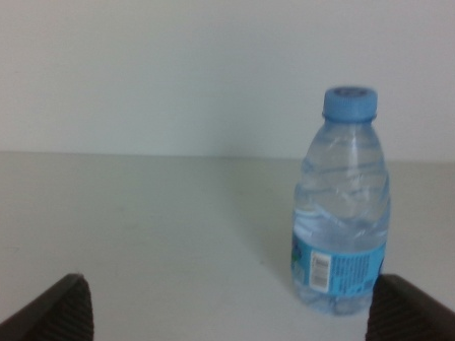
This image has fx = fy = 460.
Looking through the camera, the bottle is about 28.9 centimeters away.
End to end, the bottle spans about 15.6 centimeters.
The bottle is approximately 6.0 centimeters in width.
